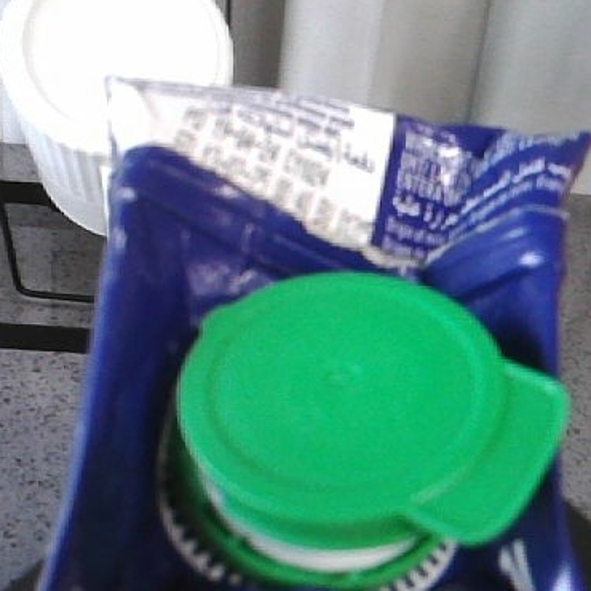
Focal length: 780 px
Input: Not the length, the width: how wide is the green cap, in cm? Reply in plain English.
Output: Edge to edge, the green cap spans 3.5 centimetres.
